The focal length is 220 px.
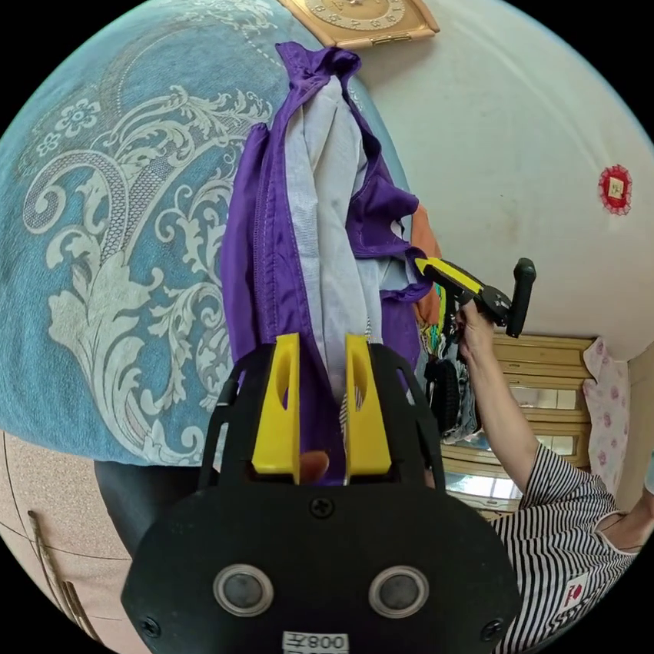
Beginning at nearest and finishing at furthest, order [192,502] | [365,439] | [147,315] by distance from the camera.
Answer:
[192,502], [365,439], [147,315]

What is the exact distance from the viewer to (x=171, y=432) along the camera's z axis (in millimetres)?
140

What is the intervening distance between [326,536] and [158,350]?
0.174 metres

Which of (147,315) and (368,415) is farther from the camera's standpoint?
(147,315)

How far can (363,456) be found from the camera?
0.062m

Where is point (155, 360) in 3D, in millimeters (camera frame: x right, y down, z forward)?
(-137, 24, 138)

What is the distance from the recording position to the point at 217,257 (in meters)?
0.187

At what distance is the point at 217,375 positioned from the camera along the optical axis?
182 millimetres

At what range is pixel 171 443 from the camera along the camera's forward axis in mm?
138

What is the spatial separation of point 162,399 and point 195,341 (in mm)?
57

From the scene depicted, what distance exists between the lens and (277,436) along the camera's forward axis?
6.8 centimetres

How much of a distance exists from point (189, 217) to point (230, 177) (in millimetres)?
73

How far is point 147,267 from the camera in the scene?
0.134 m

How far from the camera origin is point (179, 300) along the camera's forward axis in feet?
0.517

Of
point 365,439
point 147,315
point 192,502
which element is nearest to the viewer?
point 192,502

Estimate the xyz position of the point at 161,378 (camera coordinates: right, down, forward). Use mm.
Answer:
(-134, 39, 141)

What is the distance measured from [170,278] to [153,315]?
0.034m

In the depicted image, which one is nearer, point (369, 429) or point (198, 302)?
point (369, 429)

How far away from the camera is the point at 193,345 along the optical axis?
0.166m

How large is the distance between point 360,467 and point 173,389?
165 mm

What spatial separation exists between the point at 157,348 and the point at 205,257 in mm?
92

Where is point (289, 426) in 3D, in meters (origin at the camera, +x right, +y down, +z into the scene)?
(-0.013, 0.035, 0.071)

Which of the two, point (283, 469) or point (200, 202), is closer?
point (283, 469)
